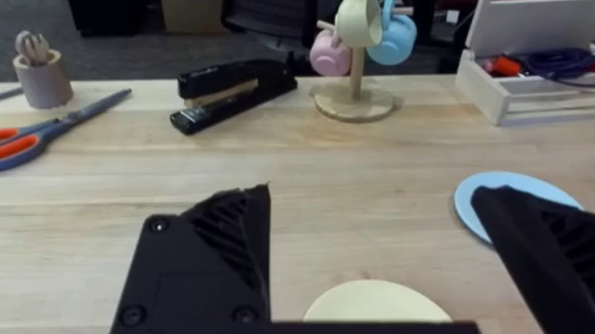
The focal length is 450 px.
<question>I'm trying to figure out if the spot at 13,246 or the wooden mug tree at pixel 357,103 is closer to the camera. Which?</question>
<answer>spot at 13,246</answer>
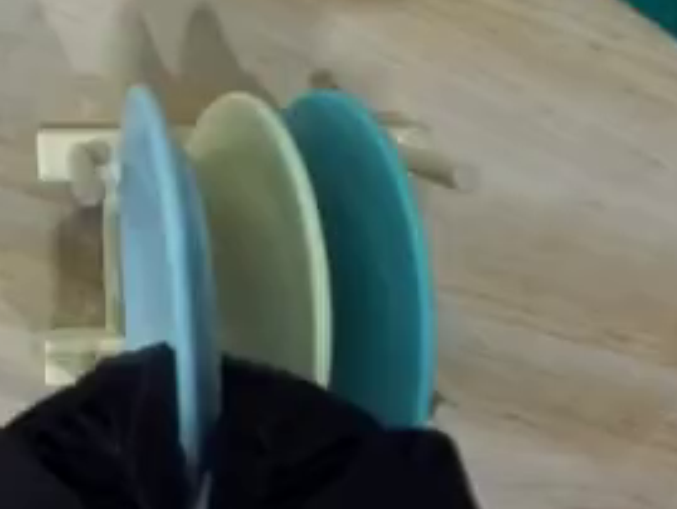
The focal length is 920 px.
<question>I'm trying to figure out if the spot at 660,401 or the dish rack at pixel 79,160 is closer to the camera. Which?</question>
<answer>dish rack at pixel 79,160</answer>
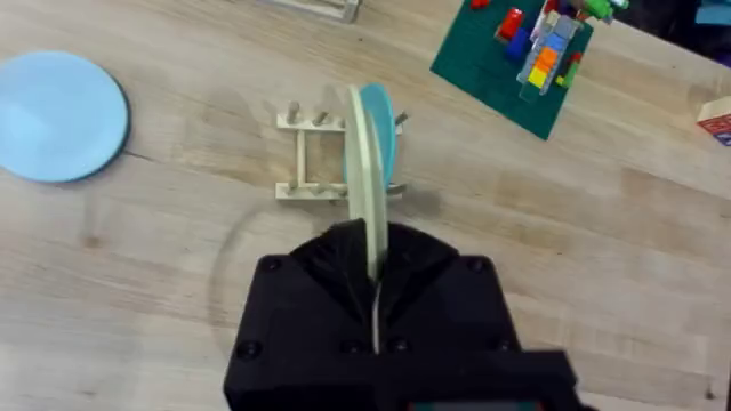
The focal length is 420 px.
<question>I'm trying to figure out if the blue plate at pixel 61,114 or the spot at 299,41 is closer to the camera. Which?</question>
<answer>blue plate at pixel 61,114</answer>
